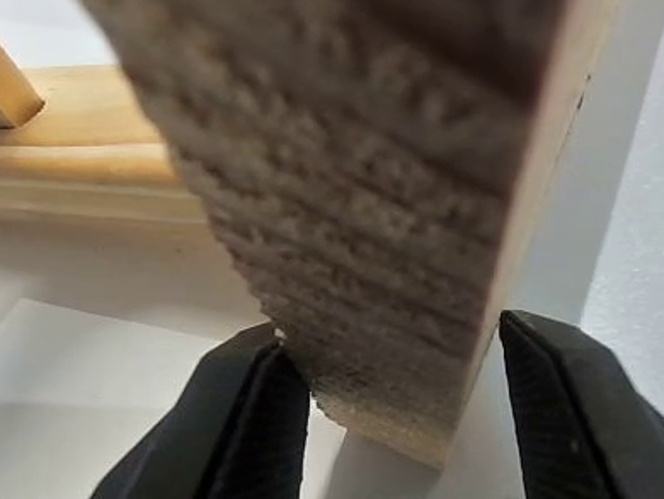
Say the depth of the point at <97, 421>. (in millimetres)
Roughly 123 mm.
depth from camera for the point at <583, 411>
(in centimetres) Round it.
The camera is 6 cm from the point at <583, 411>.
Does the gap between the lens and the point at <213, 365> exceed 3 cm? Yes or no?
yes
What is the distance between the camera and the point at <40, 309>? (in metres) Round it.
0.15 m, roughly.
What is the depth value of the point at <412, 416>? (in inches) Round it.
Depth: 3 in.
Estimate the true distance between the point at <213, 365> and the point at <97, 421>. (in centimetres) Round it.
Somewhere around 7 cm.
